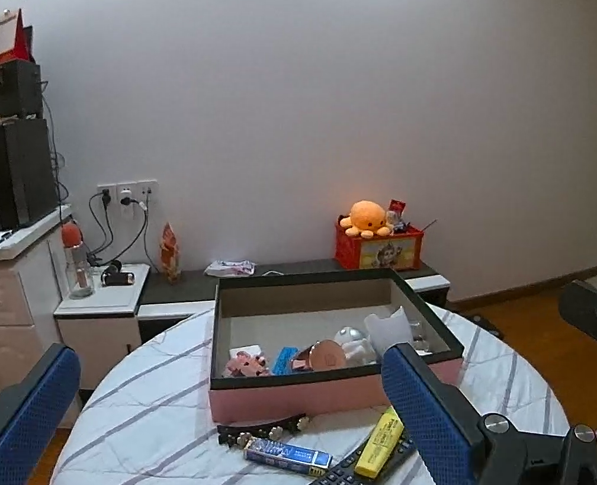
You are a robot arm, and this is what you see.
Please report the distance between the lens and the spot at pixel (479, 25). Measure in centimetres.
147.1 centimetres

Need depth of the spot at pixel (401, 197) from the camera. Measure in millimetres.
1628 millimetres

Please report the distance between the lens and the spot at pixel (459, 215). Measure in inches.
68.7 inches

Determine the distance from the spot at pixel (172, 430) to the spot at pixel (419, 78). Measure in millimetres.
1634 millimetres

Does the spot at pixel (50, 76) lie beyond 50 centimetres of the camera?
yes

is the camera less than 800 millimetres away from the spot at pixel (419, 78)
no

